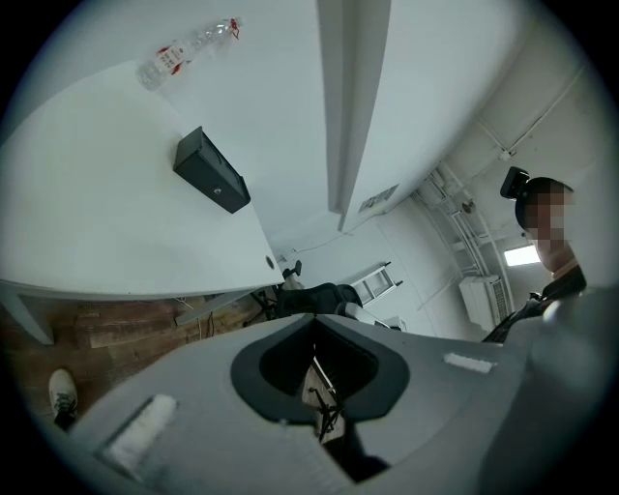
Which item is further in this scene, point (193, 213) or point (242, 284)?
point (242, 284)

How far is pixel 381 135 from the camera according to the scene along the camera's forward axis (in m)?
0.643

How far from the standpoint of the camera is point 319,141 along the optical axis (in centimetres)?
71.5

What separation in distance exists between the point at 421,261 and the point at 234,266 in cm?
260.3

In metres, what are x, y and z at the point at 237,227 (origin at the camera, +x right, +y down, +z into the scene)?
(-0.248, -0.059, 0.460)

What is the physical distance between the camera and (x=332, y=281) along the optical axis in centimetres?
208.2

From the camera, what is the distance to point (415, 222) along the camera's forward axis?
85.99 inches

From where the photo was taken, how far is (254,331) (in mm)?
79

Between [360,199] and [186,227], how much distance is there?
4.632ft

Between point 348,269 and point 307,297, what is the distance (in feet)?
3.806

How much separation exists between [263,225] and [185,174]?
1.044 meters

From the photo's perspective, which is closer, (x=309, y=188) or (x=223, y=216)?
(x=223, y=216)

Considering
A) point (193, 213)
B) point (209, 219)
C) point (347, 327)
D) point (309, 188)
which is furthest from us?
point (309, 188)

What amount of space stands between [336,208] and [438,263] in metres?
2.008

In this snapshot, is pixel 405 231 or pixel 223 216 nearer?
pixel 223 216

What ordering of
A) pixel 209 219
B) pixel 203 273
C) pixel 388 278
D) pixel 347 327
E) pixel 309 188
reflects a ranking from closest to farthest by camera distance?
1. pixel 347 327
2. pixel 203 273
3. pixel 209 219
4. pixel 309 188
5. pixel 388 278

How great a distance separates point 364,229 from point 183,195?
2.294 metres

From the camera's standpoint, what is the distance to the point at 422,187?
198.1 cm

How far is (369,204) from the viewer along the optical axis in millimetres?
1684

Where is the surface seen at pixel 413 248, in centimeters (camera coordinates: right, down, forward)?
(166.0, 6.2, 209.0)

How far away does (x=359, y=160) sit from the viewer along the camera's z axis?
31.63 inches

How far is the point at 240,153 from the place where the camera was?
1.852 feet

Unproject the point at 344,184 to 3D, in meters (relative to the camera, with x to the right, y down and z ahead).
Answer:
(0.295, -0.535, 1.207)
